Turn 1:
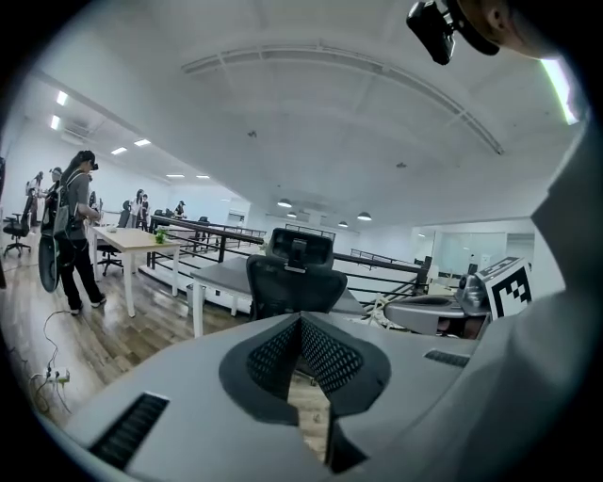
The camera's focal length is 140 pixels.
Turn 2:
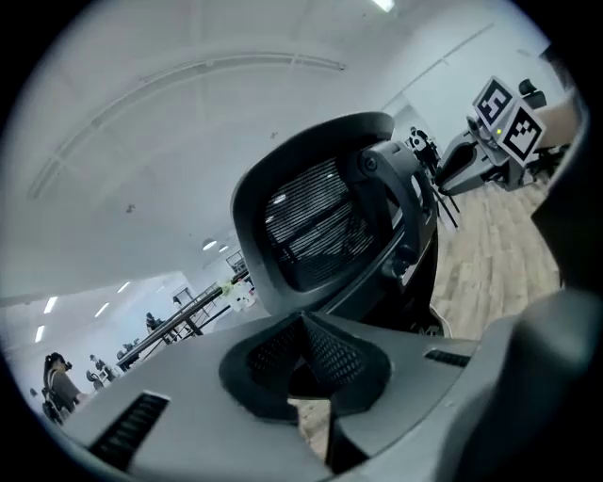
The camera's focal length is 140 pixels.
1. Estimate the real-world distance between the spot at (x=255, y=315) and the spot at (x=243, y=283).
About 0.315 meters.
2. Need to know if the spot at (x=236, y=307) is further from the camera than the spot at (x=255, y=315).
Yes.
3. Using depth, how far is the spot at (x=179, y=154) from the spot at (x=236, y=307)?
About 2.851 meters.
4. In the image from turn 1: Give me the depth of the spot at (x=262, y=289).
About 0.721 meters.
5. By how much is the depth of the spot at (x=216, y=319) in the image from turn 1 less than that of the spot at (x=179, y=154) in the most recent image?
0.524 meters.
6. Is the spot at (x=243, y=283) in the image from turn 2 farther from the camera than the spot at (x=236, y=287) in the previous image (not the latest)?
Yes.
